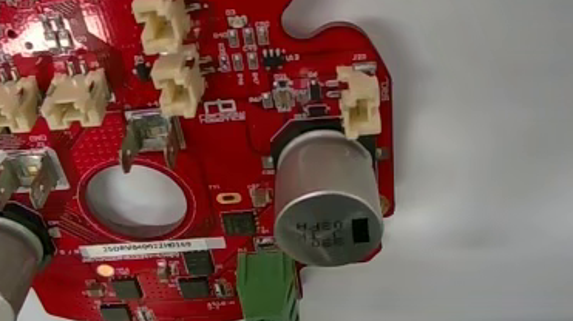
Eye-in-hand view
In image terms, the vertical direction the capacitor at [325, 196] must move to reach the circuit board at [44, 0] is up.
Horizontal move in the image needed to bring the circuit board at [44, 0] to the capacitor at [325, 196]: right.
